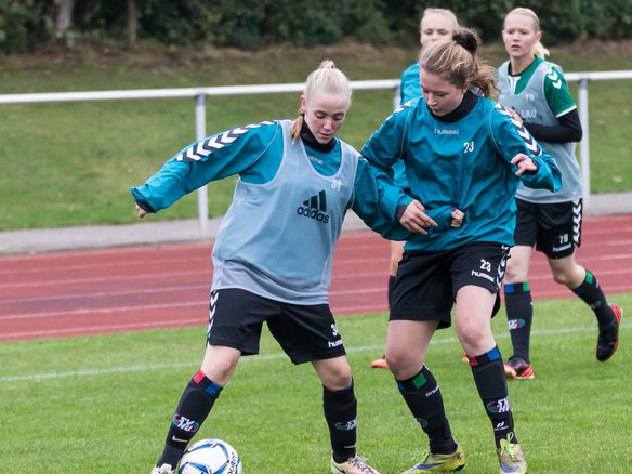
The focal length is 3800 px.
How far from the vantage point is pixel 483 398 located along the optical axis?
48.4 feet

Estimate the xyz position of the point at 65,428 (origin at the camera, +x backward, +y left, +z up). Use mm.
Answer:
(-17575, 1155, -881)

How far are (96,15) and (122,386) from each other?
33297 millimetres

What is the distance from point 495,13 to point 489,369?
42.5 meters

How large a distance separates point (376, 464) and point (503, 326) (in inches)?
357

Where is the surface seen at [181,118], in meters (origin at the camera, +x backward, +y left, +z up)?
(-45.46, 1.61, 1.42)

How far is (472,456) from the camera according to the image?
15706mm

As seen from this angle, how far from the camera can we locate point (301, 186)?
14.4 metres

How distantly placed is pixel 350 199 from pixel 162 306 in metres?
12.8

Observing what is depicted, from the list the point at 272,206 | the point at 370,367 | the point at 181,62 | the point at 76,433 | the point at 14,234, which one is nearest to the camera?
the point at 272,206

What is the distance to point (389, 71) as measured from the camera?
53.4 metres

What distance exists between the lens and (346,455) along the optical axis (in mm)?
14938

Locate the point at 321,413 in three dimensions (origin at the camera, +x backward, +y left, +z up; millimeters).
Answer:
(-18075, -28, -841)

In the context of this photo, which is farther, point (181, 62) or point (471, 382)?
point (181, 62)

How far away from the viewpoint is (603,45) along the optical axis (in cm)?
5932

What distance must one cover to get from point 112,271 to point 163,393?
12.4 metres

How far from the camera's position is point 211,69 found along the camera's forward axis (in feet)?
172

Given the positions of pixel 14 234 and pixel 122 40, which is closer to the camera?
pixel 14 234

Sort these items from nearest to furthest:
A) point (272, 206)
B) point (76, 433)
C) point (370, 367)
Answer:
point (272, 206)
point (76, 433)
point (370, 367)

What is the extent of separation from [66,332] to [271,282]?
1077 cm

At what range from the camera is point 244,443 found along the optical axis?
16583 mm

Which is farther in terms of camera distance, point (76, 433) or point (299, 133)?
point (76, 433)

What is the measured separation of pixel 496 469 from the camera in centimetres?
1511
